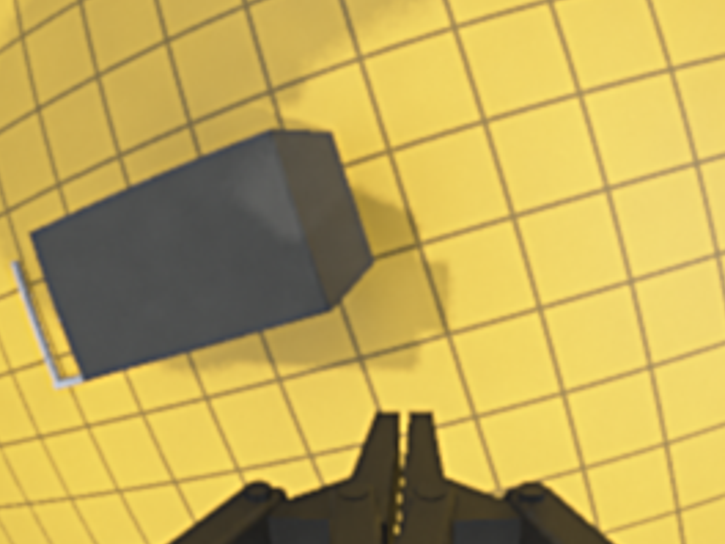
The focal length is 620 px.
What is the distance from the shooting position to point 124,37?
7.03 inches

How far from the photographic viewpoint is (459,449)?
18.5cm

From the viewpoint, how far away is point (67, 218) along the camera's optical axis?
134 millimetres

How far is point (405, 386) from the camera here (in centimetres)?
18.4

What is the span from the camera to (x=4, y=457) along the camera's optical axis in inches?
8.91

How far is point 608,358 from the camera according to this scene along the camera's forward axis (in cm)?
17.0

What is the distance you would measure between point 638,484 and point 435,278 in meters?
0.09

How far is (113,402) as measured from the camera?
0.21 m

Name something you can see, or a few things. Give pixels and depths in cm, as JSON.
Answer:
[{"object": "box", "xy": [204, 251], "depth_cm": 12.9}, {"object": "hex key", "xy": [39, 333], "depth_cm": 20.4}]

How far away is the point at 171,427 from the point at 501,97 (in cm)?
15.0

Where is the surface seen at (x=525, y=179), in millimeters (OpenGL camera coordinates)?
(44, 25, -165)

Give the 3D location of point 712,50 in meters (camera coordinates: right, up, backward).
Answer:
(0.096, 0.062, -0.146)

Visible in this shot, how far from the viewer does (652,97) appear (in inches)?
6.02
